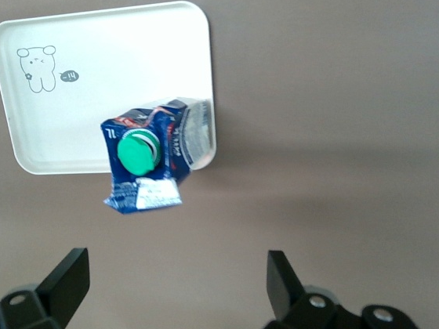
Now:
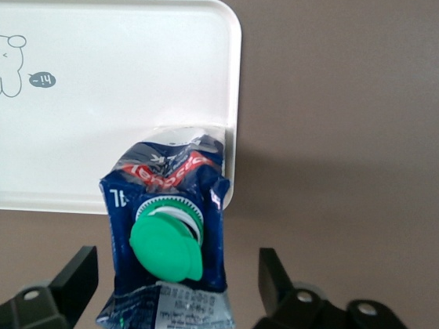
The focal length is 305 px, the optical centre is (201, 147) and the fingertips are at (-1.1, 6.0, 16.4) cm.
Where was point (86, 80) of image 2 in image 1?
[100, 72]
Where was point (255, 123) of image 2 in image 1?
[228, 92]
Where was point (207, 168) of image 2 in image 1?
[160, 112]
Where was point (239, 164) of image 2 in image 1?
[219, 125]
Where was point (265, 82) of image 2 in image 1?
[232, 59]
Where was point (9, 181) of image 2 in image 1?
[54, 153]
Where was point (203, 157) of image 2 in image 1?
[163, 111]
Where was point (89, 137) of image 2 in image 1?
[106, 115]
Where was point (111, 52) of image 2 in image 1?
[116, 50]
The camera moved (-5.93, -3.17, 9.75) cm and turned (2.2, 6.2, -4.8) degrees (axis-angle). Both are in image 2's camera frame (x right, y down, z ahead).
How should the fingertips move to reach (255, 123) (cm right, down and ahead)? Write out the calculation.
Same point in image 1: (228, 92)
Lens distortion: small
Without the rotation = (228, 92) rotated by (-2.2, -6.2, 4.8) degrees = (199, 105)
Parallax in x = 199 - 255 = -56 px
Pixels from centre = 199 - 201 = -2 px
Depth = (focal length * move right - pixels from centre * move ahead) / parallax = (305 * (-5.93) - (-2) * 9.75) / (-56) = (-1808.65 - (-19.5)) / (-56) = -1789.15 / (-56) = 31.9 cm
Right of the camera ≈ 5.8 cm
Down from the camera ≈ -2.6 cm
Offset = (right, down, depth) - fingertips = (5.8, -2.6, 31.9) - (-1.1, 6.0, 16.4) = (6.9, -8.6, 15.5) cm
Would the fingertips close on that exact spot? no
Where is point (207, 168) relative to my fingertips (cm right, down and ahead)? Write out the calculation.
Same point in image 1: (160, 112)
Lens distortion: small
Without the rotation = (160, 112) rotated by (-2.2, -6.2, 4.8) degrees = (129, 118)
Parallax in x = 129 - 207 = -78 px
Pixels from centre = 129 - 201 = -72 px
Depth = (focal length * move right - pixels from centre * move ahead) / parallax = (305 * (-5.93) - (-72) * 9.75) / (-78) = (-1808.65 - (-702)) / (-78) = -1106.65 / (-78) = 14.2 cm
Right of the camera = (x - centre x) * depth / focal length = (207 - 201) * 14.2 / 305 = 0.3 cm
Down from the camera = (y - centre y) * depth / focal length = (168 - 147) * 14.2 / 305 = 1.0 cm
Offset = (right, down, depth) - fingertips = (0.3, 1.0, 14.2) - (-1.1, 6.0, 16.4) = (1.4, -5.0, -2.2) cm
Would the fingertips close on that exact spot? no
